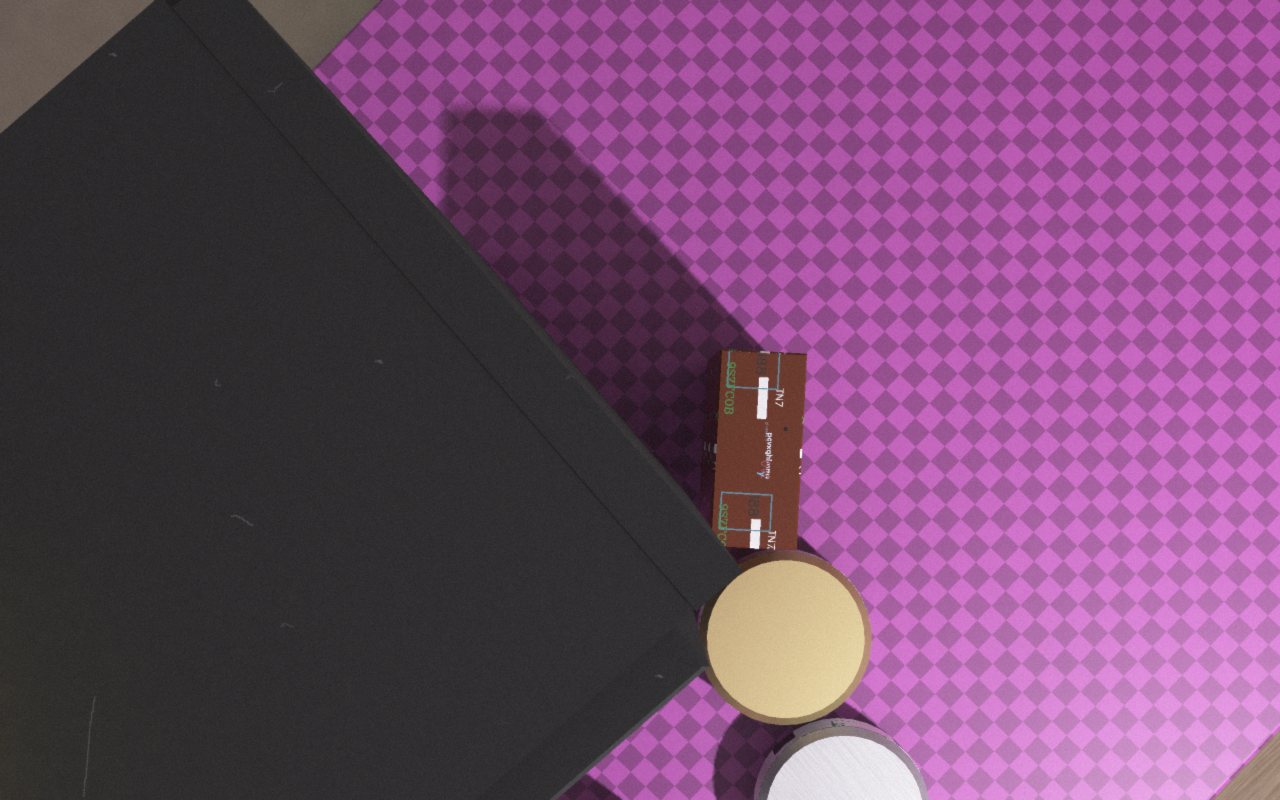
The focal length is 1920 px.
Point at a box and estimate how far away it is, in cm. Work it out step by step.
Pixel: (753, 447)
Edges: (746, 547), (757, 351)
Size in pixels = √((757 − 746)² + (547 − 351)²) = 196 px
True size ≈ 8.3 cm
Depth = focal length × true size / size in pixels = 1920 × 8.3 / 196 = 81.3 cm
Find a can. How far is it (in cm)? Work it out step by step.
Pixel: (786, 637)
Edges: (733, 707), (837, 570)
Size in pixels = √((837 − 733)² + (707 − 570)²) = 172 px
True size ≈ 8.4 cm
Depth = focal length × true size / size in pixels = 1920 × 8.4 / 172 = 93.8 cm
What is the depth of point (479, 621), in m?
0.372
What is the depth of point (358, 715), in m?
0.372
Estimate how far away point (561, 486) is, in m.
0.373
